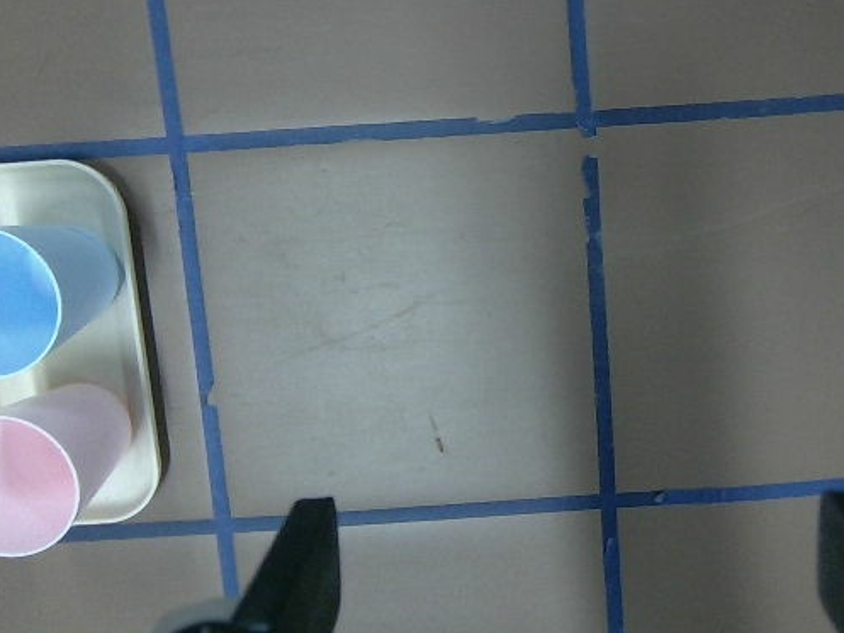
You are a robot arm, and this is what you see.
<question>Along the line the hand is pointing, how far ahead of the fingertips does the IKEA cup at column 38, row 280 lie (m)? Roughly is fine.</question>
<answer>About 0.26 metres.</answer>
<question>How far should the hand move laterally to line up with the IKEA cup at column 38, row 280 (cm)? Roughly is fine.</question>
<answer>27 centimetres to the left.</answer>
